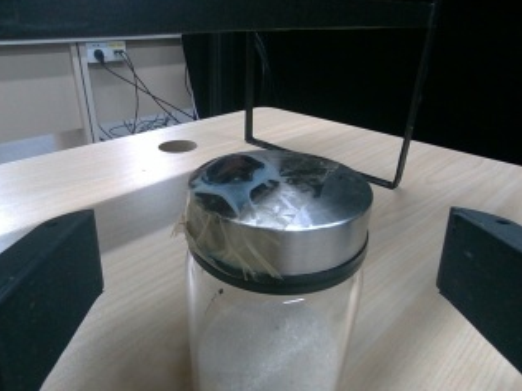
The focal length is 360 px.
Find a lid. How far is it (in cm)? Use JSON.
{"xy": [279, 205], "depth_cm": 9.4}
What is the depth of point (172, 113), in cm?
187.8
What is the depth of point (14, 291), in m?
0.061
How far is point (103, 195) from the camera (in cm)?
33.0
